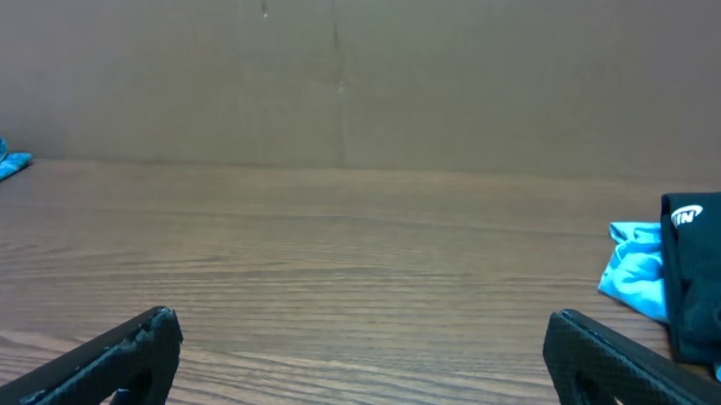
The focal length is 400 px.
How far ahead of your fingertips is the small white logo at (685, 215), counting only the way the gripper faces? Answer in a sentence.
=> Looking down the gripper's axis, the fingertips are behind the small white logo at (685, 215) by 23.5 cm.
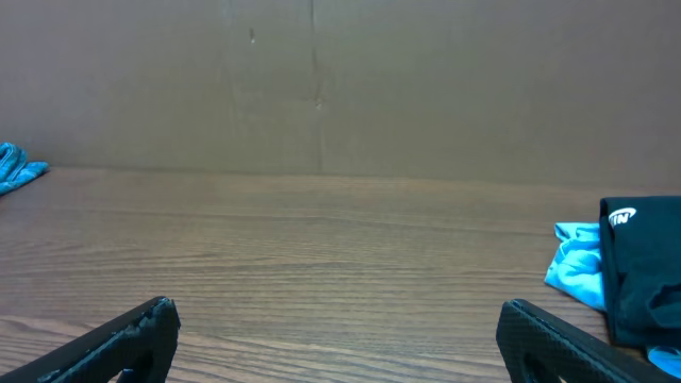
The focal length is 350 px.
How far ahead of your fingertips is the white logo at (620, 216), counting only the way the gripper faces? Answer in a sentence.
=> Looking down the gripper's axis, the fingertips are behind the white logo at (620, 216) by 23.9 cm.
